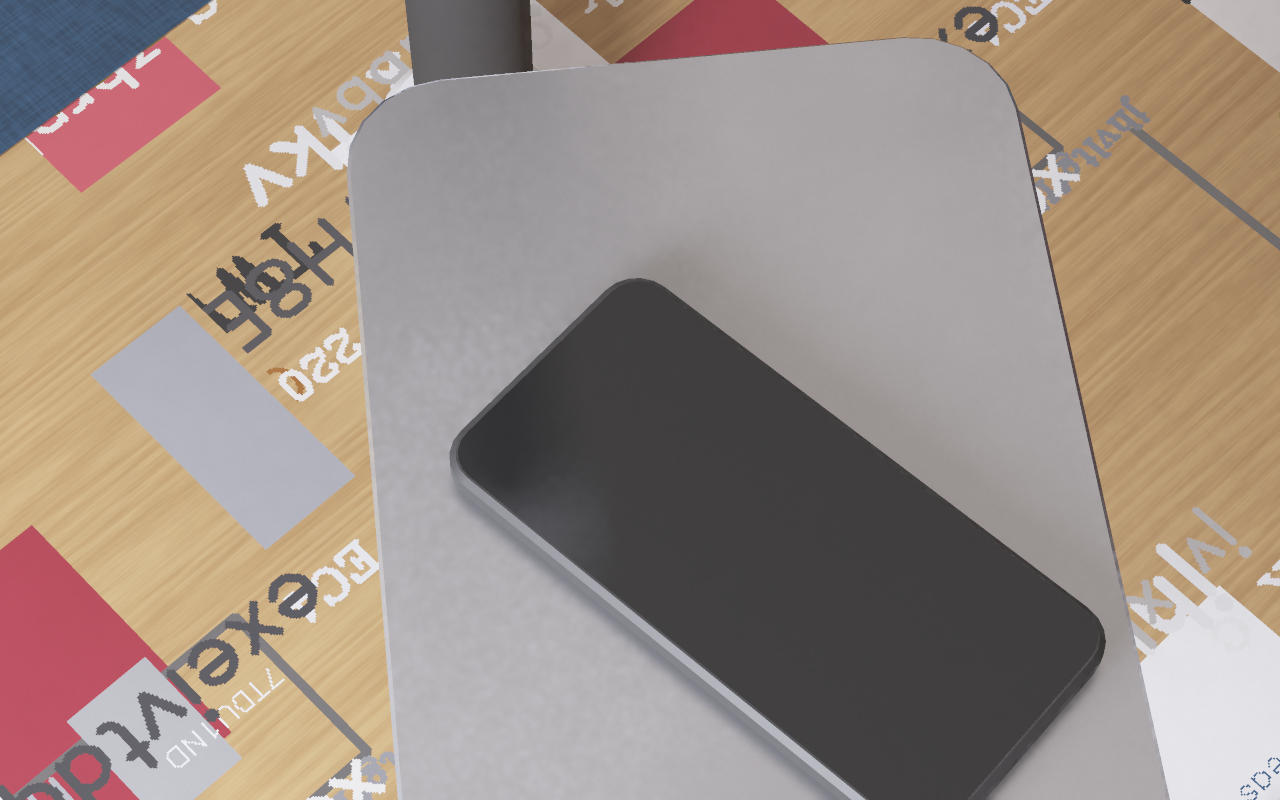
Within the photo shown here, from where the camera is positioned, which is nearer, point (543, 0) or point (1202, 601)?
point (1202, 601)

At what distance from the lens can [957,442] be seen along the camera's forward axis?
0.651 m

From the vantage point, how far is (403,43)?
3.313 ft

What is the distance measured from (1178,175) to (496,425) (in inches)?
16.44

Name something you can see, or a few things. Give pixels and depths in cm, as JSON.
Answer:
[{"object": "phone", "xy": [776, 554], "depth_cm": 62.8}]

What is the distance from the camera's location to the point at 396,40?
3.315 feet

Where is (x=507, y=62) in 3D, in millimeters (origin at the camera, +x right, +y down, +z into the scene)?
(-42, -108, 895)

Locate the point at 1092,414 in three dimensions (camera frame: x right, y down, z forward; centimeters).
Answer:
(15.2, 0.5, 94.0)

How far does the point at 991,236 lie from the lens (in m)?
0.678

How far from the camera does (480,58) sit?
34.87 inches

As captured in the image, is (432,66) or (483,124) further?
(432,66)

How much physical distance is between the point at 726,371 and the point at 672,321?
0.018 meters

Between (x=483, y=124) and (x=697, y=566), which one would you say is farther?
(x=483, y=124)

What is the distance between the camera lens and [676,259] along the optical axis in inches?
26.54

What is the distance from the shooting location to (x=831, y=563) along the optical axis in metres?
0.627

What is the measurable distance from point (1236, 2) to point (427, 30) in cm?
31.9

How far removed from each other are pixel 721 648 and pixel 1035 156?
0.416 meters

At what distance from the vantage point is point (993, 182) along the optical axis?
68.5 centimetres
